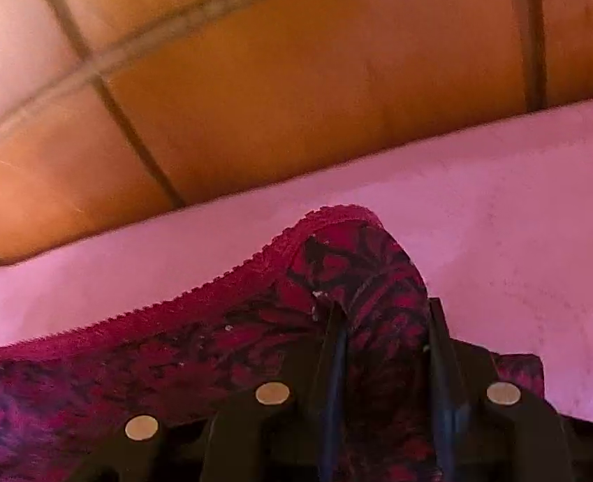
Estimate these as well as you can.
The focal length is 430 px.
Tell me how far into the scene pixel (401, 385) sits, measured from the camera. I need it in centimetres. Just the number.
=> 11.2
Tell me how far into the scene pixel (358, 418) sits, measured from the camera. I need it in centimetres. Just the number.
=> 11.5
Tell me how far into the scene pixel (390, 433) sits, measured from the camera. I need it in centimetres. Just the number.
=> 11.2
Tell me how far into the scene pixel (114, 209) sits, measured from the camera. I need it in centimetres. Just the number.
=> 46.3
Tell me how far into the scene pixel (589, 144) sits, measured from the camera. I need it in centimetres. Just the number.
=> 25.4
Tell me how far into the scene pixel (356, 355) sits, measured from the camera. I need it in centimetres. Just the number.
=> 11.7
Let me know the depth of pixel (485, 250). I need it in centimetres. Just the number.
=> 24.0
